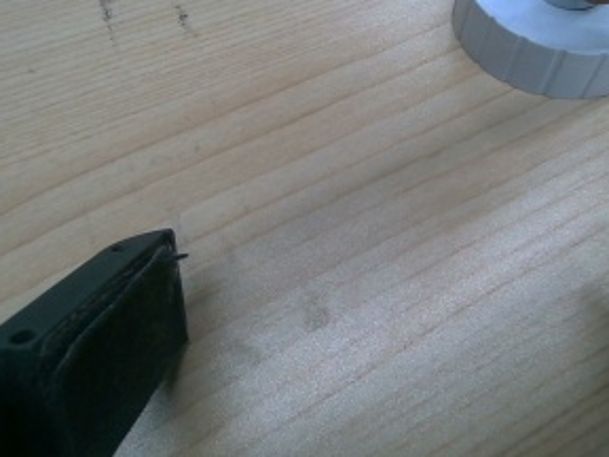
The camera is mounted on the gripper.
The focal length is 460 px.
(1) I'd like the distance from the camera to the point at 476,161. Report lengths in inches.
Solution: 4.3
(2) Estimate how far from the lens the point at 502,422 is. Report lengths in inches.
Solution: 3.3
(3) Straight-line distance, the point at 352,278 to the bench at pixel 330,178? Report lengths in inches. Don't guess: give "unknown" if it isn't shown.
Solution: 1.0
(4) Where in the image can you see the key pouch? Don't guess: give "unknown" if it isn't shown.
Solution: unknown
